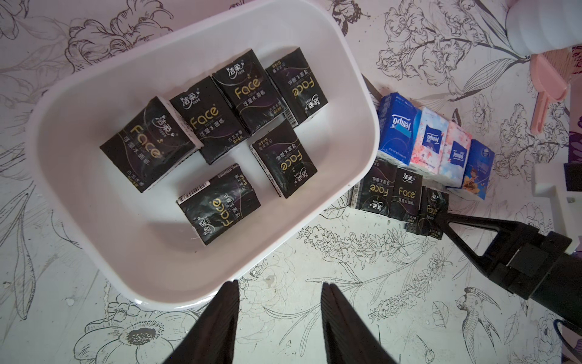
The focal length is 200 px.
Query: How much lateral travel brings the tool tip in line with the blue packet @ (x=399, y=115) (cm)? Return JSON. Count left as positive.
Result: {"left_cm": -14}
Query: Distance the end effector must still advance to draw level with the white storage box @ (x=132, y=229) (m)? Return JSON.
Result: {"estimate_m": 0.07}
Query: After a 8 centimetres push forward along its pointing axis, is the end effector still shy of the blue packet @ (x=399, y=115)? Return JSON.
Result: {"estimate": true}
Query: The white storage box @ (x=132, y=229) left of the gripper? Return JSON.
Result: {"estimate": true}
